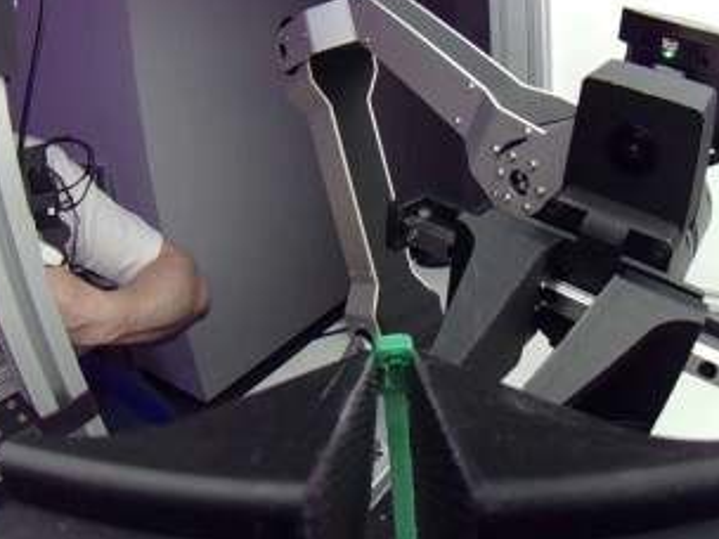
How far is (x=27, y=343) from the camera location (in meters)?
0.203

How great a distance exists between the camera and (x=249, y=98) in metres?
1.617

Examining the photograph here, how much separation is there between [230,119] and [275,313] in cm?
71.7

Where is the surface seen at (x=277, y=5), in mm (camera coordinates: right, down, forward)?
(-281, -859, 1604)

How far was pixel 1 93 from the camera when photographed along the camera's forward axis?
171mm

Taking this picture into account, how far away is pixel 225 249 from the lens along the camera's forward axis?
1.690 meters

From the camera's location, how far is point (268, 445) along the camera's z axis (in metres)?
0.052

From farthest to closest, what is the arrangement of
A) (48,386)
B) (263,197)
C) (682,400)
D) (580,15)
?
(263,197), (580,15), (682,400), (48,386)

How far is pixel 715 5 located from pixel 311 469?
28.85 inches

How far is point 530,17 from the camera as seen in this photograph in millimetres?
630

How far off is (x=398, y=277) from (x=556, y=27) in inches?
17.11

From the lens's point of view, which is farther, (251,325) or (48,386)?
(251,325)

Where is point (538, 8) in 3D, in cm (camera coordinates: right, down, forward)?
(23.2, -34.1, 61.8)

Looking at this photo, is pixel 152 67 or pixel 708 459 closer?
pixel 708 459

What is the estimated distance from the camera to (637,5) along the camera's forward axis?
0.570 metres

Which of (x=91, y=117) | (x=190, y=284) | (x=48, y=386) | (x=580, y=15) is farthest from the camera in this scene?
(x=91, y=117)

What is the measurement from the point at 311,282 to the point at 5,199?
6.157 ft

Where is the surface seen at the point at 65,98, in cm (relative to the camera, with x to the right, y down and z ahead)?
(-94.8, -51.9, 146.4)

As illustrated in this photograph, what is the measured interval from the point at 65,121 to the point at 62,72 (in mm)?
165

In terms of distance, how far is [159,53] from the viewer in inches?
52.15

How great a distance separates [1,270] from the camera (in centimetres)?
18.8

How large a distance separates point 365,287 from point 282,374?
0.229 m

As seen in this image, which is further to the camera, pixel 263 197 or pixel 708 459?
pixel 263 197
